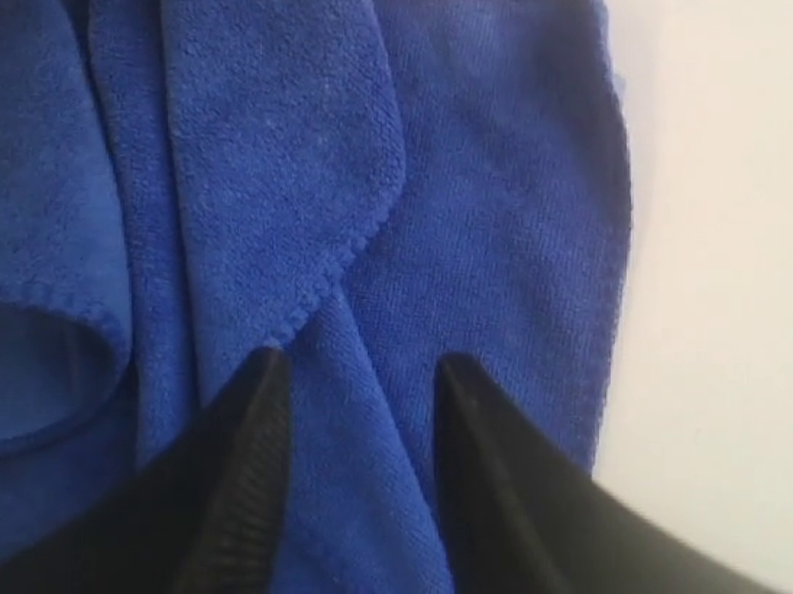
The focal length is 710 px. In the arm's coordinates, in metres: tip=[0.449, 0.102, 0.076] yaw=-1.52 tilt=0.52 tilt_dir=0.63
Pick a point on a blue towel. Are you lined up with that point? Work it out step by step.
Blue towel: at (439, 192)
Where the gripper would land: (427, 360)
Offset right in the picture ~ 0.002 m
Offset up in the picture ~ 0.044 m
Picture right, in the arm's axes = (cos(yaw), sin(yaw)) = (cos(-1.52), sin(-1.52)) = (0.051, -0.999)
Picture up, in the arm's axes = (-sin(yaw), cos(yaw)) = (0.999, 0.051)
Move = offset right * picture right + offset up * picture up = 0.002 * (0.051, -0.999) + 0.044 * (0.999, 0.051) = (0.044, 0.000) m
New position = tip + move = (0.449, 0.102) + (0.044, 0.000) = (0.493, 0.102) m
Distance to move = sqrt(0.044**2 + 0.000**2) = 0.044 m
Lined up (within 0.02 m)? 0.044 >= 0.02, so no
